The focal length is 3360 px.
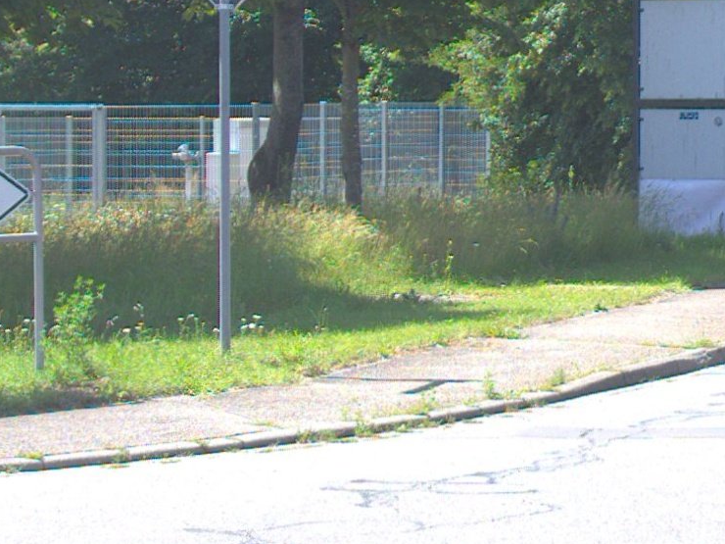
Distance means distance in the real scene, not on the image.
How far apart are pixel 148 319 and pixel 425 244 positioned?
4924 millimetres

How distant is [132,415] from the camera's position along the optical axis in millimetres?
17489

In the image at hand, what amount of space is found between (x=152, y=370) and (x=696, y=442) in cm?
404

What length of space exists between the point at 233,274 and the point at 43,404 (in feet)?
24.0

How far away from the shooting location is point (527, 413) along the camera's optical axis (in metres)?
18.2

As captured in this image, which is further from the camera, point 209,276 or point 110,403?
point 209,276

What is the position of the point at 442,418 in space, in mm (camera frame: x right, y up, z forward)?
(420, -756, 17604)

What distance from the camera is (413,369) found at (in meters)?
20.0

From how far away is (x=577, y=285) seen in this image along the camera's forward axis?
87.8 ft

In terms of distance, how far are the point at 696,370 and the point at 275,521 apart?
8091mm

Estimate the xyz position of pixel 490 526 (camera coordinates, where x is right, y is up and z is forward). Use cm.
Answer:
(48, -95, 1264)

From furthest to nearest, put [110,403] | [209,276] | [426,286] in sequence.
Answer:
1. [426,286]
2. [209,276]
3. [110,403]

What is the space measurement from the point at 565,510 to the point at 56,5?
13.3 m

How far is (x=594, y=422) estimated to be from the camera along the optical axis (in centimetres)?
1745

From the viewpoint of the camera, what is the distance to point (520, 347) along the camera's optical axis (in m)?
21.2

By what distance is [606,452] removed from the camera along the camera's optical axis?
15874mm

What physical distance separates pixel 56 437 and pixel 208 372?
8.47 ft

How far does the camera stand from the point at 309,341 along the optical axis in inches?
833

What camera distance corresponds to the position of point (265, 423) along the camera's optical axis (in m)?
17.1

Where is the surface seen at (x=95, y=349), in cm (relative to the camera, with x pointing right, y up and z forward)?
(-150, -43, 1891)

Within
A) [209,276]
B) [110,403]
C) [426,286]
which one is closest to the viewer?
[110,403]
